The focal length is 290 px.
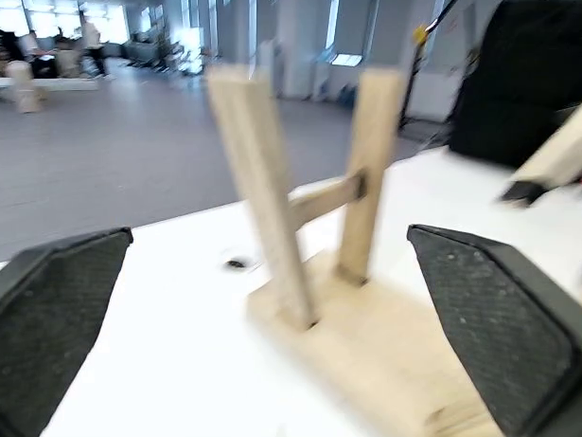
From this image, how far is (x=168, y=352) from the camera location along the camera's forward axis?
0.843 ft

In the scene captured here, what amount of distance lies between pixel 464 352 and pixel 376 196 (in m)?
0.21

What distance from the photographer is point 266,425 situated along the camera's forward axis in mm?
202

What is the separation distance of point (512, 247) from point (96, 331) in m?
0.11

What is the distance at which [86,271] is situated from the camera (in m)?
0.07

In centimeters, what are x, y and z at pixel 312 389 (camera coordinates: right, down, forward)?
(1.8, 14.1, 23.1)

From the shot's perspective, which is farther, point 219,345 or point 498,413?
point 219,345

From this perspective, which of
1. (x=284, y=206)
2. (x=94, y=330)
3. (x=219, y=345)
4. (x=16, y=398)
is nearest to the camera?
(x=16, y=398)

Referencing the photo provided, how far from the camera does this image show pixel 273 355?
0.26 m

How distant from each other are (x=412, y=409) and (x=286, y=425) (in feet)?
0.30

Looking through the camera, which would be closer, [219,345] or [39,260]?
[39,260]

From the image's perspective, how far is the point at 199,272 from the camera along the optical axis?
1.176 ft

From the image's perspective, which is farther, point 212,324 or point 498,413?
point 212,324

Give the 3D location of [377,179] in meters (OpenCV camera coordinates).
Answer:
(0.078, -0.035, 0.261)

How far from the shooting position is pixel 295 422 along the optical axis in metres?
0.21

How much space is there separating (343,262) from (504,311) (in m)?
0.27

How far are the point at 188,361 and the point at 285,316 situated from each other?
9.4cm

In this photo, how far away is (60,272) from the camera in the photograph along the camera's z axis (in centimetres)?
6.4

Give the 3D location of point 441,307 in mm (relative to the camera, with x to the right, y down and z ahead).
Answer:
(41, 24, 77)

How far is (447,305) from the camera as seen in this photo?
2.92 inches

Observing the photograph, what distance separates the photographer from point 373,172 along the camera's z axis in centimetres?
25.8

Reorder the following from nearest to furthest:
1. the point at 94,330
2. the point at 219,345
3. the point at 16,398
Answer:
1. the point at 16,398
2. the point at 94,330
3. the point at 219,345
